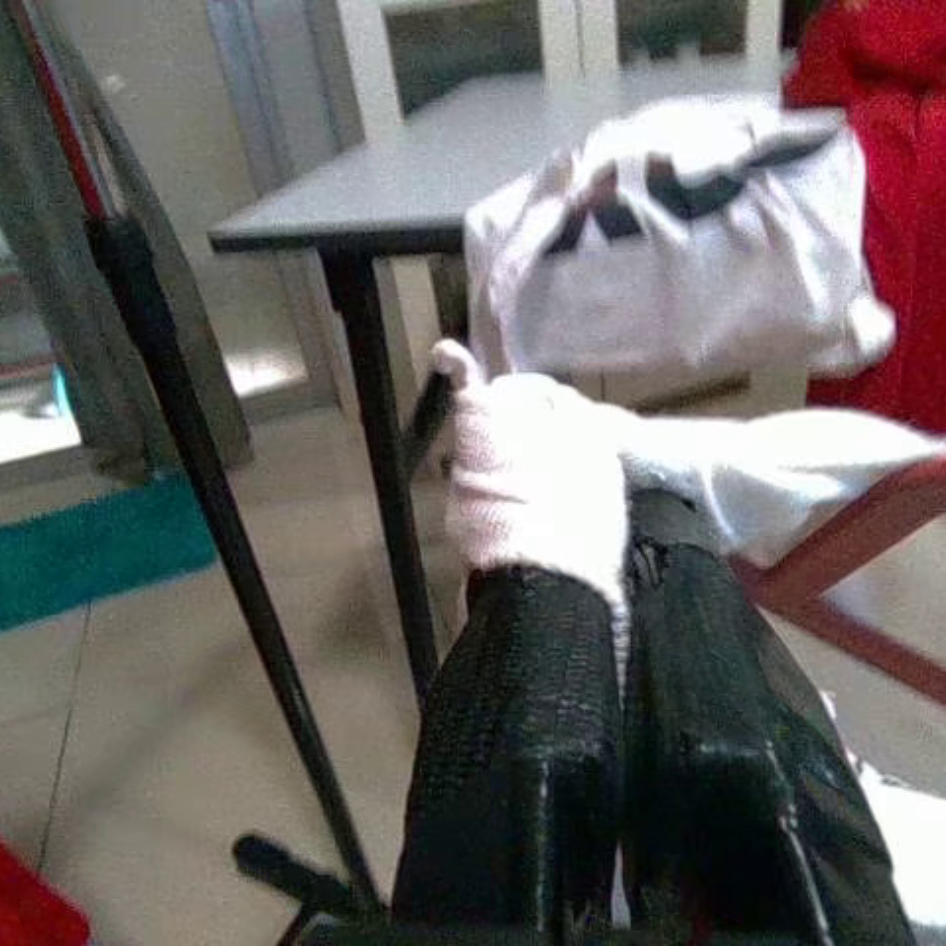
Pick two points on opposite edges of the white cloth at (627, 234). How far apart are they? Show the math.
Real span ~ 22.6 cm
Opposite edges: (466, 234), (860, 234)
Apparent span = 860 - 466 = 394 px
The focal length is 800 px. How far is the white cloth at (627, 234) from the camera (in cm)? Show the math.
Depth = focal length * real span / apparent span = 800 * 22.6 / 394 = 45.9 cm
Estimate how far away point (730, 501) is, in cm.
10.8
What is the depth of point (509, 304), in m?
0.500
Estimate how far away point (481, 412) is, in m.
0.084
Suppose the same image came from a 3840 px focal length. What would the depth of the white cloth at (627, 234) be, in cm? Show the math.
Depth = focal length * real span / apparent span = 3840 * 22.6 / 394 = 220.3 cm
